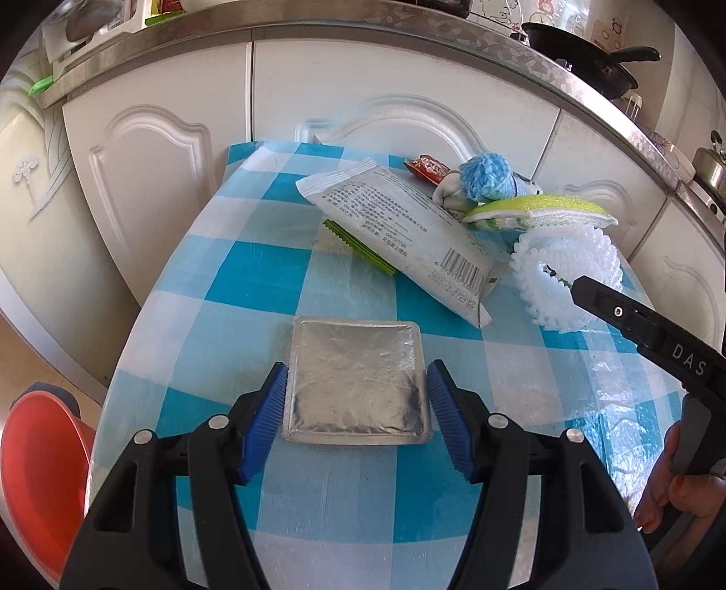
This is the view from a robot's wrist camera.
The point at (x=484, y=200) is how far from the camera? (in mm) Reply in plain English.
Approximately 188 mm.
Estimate the distance from the camera to the point at (x=126, y=263). (in mm) Reply in plain English.
Its depth is about 468 mm.
ok so the point at (x=526, y=115) and the point at (x=512, y=181), which one is further away from the camera in this shot
Reply in plain English.
The point at (x=526, y=115) is the farther one.
From where this photo was taken, how far away is the point at (x=555, y=129)? (in mm) Reply in plain English.
The camera is 269 mm from the point at (x=555, y=129).
How far is the point at (x=562, y=221) from where the picture was taken? (in mm) Reply in plain English.
Maybe 146 mm.
